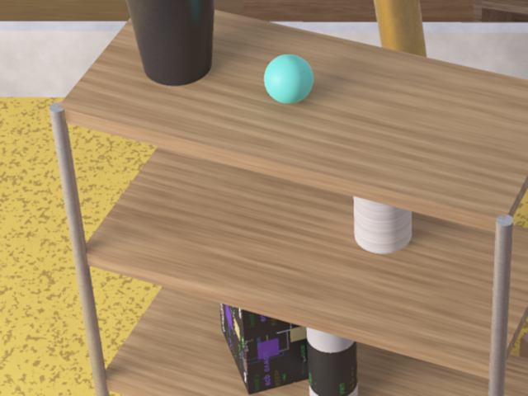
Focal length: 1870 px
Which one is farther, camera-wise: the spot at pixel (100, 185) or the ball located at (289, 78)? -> the spot at pixel (100, 185)
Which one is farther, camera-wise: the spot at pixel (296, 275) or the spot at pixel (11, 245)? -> the spot at pixel (11, 245)
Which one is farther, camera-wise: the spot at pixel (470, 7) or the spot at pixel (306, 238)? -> the spot at pixel (470, 7)
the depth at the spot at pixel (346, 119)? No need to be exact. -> 1.5m
